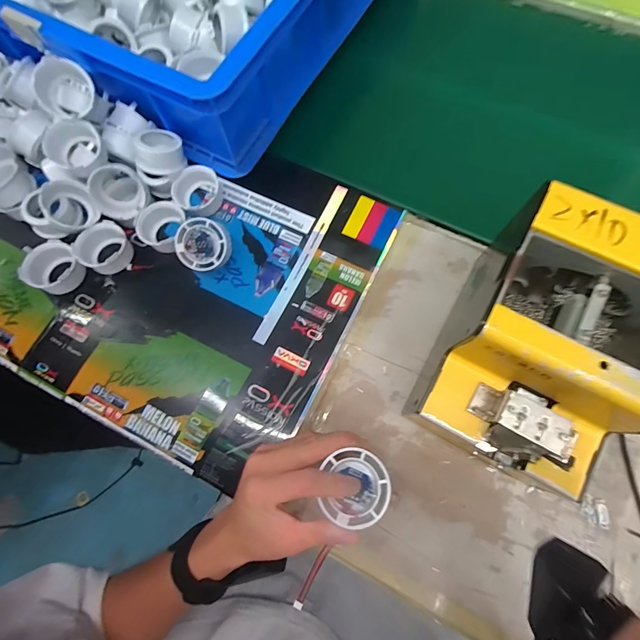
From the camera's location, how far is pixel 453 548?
30.8 centimetres

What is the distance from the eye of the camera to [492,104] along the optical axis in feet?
2.044

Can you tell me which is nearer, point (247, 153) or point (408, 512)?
point (408, 512)

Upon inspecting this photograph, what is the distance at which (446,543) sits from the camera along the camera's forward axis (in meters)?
0.310

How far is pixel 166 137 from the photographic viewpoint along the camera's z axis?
0.404m

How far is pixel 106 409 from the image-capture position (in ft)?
1.155

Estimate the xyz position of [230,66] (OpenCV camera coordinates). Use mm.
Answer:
(-83, -234, 326)

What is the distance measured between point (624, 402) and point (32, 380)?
1.655 feet

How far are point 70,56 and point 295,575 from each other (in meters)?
0.615

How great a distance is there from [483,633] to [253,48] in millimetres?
557

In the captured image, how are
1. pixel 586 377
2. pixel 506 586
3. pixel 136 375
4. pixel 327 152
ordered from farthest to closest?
pixel 327 152 > pixel 136 375 > pixel 506 586 > pixel 586 377

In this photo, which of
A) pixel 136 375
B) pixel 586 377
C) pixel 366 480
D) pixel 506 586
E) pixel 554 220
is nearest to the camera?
pixel 586 377

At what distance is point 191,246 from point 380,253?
0.672 ft

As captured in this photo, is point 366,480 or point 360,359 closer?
point 366,480

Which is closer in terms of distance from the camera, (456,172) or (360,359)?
(360,359)

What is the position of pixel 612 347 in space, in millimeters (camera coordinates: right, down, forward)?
(239, 22, 288)

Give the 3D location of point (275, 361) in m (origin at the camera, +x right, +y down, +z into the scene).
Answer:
(-0.046, 0.043, 0.365)

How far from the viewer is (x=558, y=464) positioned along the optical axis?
0.838ft

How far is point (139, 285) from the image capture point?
1.309 feet

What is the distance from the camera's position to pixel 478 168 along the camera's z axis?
69.2 cm

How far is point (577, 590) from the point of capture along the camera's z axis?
20.0 centimetres

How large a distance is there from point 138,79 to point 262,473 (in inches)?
14.91

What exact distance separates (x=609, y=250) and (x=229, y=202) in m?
0.366
